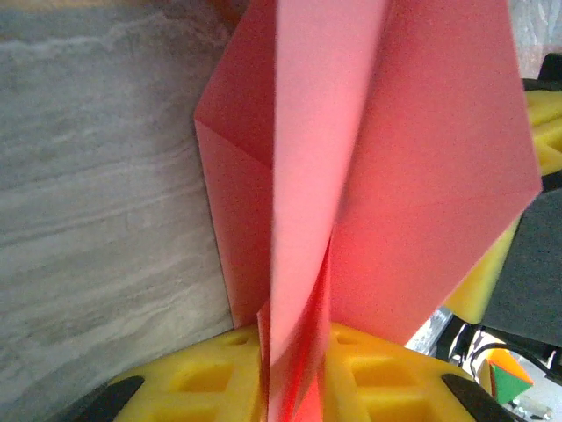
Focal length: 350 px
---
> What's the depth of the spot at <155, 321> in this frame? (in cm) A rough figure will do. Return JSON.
{"value_cm": 7}
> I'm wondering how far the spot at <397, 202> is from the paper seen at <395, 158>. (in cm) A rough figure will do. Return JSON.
{"value_cm": 1}
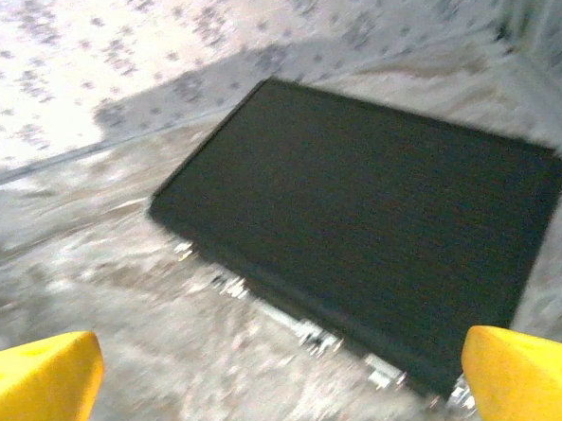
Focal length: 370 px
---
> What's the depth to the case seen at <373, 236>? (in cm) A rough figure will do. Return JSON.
{"value_cm": 27}
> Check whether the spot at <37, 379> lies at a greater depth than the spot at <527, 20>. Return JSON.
{"value": false}
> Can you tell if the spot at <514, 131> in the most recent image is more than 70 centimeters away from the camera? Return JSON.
{"value": false}
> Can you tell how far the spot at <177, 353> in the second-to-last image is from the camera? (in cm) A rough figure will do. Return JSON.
{"value_cm": 7}
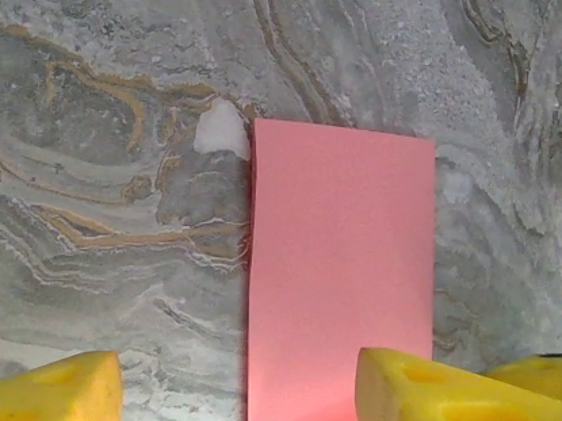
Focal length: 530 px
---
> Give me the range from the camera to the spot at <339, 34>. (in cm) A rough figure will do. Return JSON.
{"value_cm": 19}
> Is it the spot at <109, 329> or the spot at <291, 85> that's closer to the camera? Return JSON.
{"value": "spot at <109, 329>"}
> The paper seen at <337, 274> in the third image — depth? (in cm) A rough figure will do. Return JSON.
{"value_cm": 19}
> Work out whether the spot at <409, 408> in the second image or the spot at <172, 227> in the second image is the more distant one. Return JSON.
{"value": "spot at <172, 227> in the second image"}
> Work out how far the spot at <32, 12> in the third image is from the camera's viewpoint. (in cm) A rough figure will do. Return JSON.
{"value_cm": 12}
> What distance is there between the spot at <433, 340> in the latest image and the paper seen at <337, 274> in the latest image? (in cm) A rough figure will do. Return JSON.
{"value_cm": 7}
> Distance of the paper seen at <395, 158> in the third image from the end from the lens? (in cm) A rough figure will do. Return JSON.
{"value_cm": 7}
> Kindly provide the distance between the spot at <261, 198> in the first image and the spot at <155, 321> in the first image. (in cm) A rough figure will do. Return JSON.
{"value_cm": 3}
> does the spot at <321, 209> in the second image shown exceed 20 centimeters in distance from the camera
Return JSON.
{"value": true}
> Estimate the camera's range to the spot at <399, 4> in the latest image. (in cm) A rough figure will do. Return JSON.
{"value_cm": 22}
